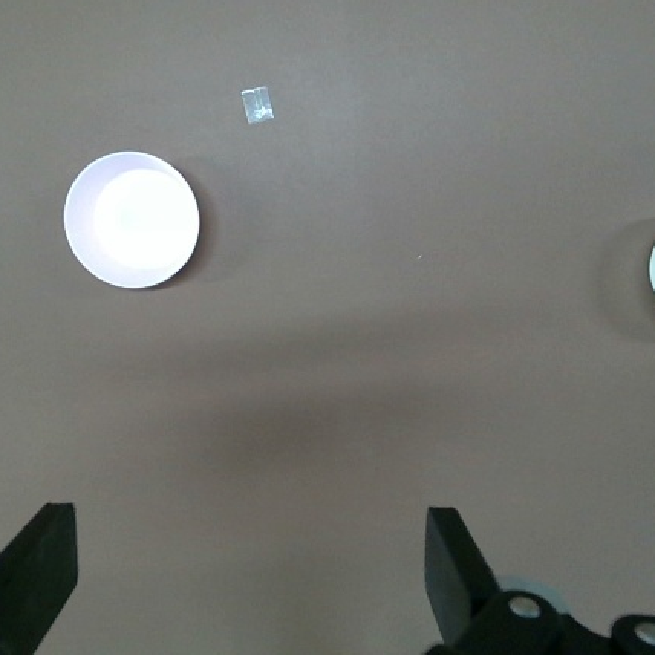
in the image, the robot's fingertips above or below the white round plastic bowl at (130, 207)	below
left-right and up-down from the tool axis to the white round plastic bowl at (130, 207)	140 millimetres to the left; 109 millimetres up
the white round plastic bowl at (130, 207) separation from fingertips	439 millimetres
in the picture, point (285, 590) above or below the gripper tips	below
